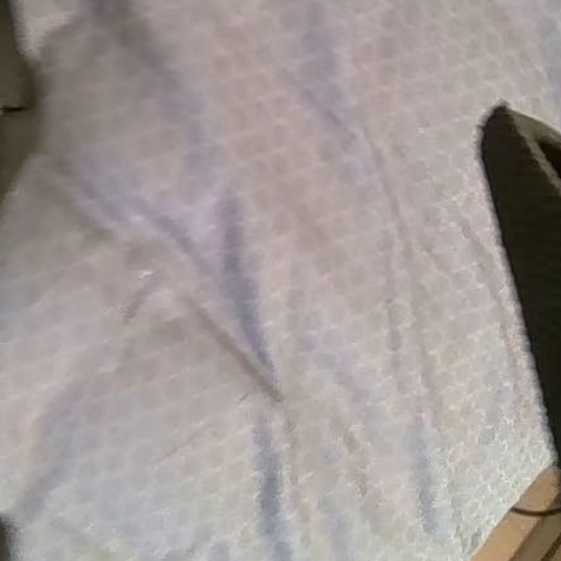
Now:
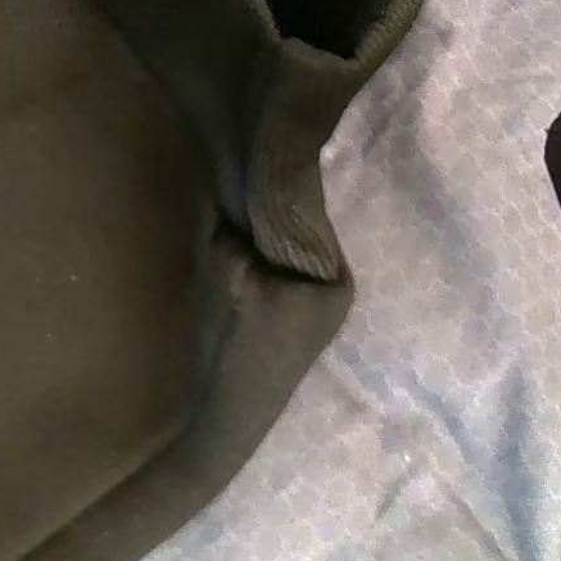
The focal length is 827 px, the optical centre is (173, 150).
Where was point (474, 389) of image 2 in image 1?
[196, 210]
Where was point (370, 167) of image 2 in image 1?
[100, 29]
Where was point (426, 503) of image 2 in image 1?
[167, 310]
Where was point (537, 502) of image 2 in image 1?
[260, 302]
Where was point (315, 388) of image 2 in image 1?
[61, 219]
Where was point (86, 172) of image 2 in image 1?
out of view
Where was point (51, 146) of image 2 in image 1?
out of view
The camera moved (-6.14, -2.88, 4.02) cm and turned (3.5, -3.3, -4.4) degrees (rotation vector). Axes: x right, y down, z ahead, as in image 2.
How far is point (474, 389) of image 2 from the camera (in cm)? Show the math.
Match in image 1: (196, 210)
Lens distortion: small
Corrected for the turn = (196, 210) rotated by (-3.5, 3.3, 4.4) degrees = (237, 265)
Parallax in x = 237 - 474 = -237 px
Pixels from centre = 237 - 173 = 64 px
Depth = (focal length * move right - pixels from centre * move ahead) / parallax = (827 * (-6.14) - 64 * 4.02) / (-237) = (-5077.78 - 257.28) / (-237) = -5335.06 / (-237) = 22.5 cm
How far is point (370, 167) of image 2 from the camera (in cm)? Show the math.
Match in image 1: (100, 29)
Lens distortion: small
Corrected for the turn = (100, 29) rotated by (-3.5, 3.3, 4.4) degrees = (156, 77)
Parallax in x = 156 - 370 = -214 px
Pixels from centre = 156 - 173 = -17 px
Depth = (focal length * move right - pixels from centre * move ahead) / parallax = (827 * (-6.14) - (-17) * 4.02) / (-214) = (-5077.78 - (-68.34)) / (-214) = -5009.44 / (-214) = 23.4 cm
